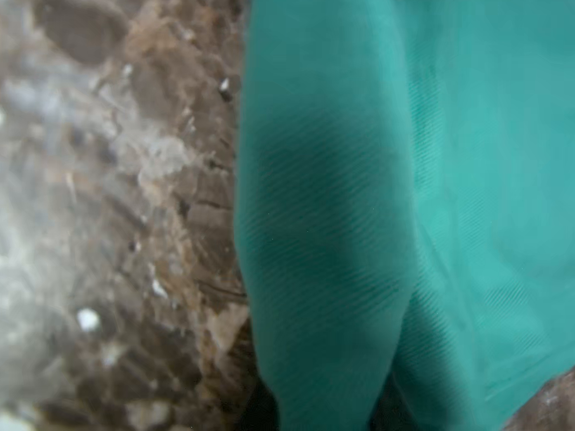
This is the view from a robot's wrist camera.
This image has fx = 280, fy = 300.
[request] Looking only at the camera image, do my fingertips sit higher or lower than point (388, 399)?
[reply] Higher.
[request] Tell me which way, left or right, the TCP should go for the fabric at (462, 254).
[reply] Right.
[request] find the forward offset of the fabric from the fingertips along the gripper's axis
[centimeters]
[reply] 3 cm.
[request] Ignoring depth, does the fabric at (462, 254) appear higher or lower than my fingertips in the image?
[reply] Higher.
